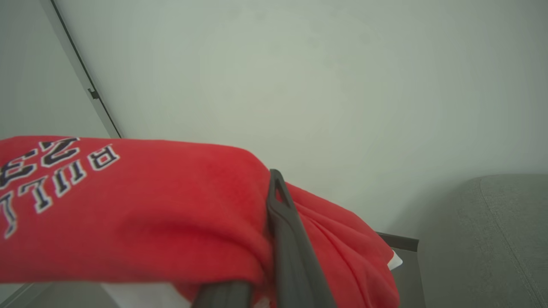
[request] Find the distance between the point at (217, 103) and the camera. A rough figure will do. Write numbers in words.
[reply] twenty-three inches
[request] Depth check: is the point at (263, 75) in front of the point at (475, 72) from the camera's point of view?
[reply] no
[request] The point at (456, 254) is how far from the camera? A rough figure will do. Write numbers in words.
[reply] fourteen inches
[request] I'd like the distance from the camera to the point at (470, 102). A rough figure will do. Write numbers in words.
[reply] thirteen inches
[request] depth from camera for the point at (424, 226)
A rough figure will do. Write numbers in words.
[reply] twenty inches
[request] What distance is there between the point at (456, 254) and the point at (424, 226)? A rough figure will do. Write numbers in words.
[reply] six inches
